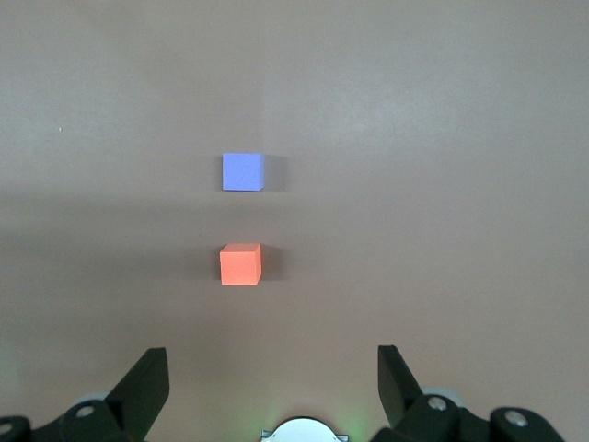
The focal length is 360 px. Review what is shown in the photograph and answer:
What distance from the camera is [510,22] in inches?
22.57

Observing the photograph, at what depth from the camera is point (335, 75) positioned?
1.977 ft

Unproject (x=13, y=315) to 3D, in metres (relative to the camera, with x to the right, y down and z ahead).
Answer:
(-0.581, 0.191, 0.724)

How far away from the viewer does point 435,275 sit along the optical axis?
664mm

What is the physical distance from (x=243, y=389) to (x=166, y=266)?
30.1cm

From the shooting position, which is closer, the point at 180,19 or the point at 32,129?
the point at 180,19

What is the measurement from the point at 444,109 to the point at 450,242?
0.776ft

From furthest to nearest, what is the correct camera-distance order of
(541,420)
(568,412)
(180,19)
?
(568,412) > (180,19) > (541,420)

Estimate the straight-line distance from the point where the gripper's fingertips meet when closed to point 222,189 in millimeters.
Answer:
518

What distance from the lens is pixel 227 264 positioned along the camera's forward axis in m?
0.613

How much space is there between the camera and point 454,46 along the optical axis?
0.584 metres

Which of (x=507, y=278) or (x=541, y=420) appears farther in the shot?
(x=507, y=278)

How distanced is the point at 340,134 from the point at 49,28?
537 millimetres

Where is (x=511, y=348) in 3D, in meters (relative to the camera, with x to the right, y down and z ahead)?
(0.416, 0.245, 0.685)

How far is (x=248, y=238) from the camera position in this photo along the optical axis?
668 millimetres

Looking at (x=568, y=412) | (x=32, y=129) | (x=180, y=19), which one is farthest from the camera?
(x=568, y=412)

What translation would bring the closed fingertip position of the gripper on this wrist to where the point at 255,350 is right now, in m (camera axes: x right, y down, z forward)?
(-0.072, 0.197, 0.549)

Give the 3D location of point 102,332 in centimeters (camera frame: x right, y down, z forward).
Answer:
(-39.7, 22.6, 72.3)

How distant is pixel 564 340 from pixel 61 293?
99.0 centimetres

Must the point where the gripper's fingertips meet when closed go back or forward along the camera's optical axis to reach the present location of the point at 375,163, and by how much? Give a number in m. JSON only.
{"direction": "forward", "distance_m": 0.465}

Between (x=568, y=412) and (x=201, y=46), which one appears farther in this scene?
(x=568, y=412)

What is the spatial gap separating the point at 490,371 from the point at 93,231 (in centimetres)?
82.1

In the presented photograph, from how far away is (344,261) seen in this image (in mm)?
668

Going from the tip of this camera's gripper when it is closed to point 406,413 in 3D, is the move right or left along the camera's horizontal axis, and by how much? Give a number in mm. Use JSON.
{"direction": "right", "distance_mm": 43}

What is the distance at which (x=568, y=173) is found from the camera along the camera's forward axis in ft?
2.018

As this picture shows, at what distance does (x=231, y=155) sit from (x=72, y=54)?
34.3 centimetres

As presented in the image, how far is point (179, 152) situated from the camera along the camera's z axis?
0.642 metres
